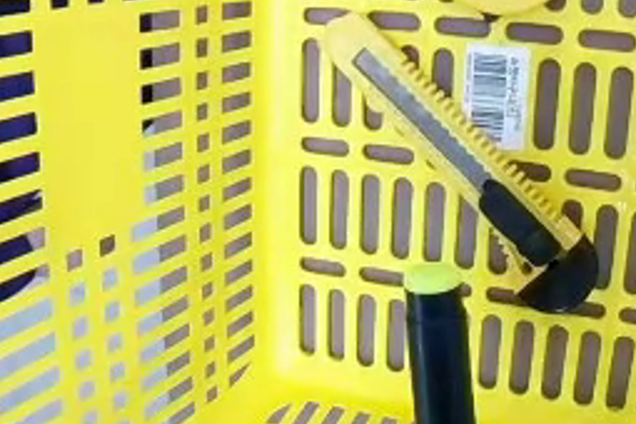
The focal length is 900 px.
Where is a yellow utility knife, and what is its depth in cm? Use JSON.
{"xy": [552, 248], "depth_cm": 34.0}
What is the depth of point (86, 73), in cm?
26.9
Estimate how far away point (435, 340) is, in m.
0.134
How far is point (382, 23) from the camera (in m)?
0.348
